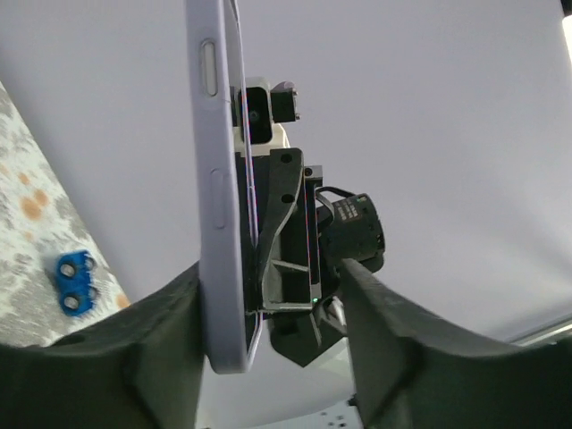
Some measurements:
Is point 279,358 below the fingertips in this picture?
yes

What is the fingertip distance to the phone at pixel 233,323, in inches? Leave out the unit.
1.4

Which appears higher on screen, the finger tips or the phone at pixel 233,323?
the finger tips

